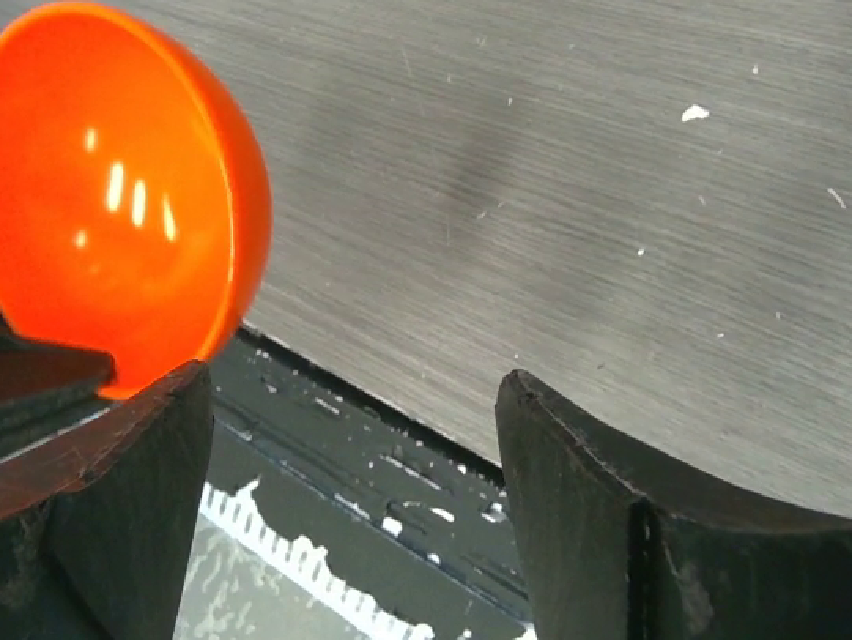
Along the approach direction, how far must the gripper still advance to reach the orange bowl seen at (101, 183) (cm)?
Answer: 9.2cm.
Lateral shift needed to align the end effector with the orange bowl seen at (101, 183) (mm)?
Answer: Left 84mm.
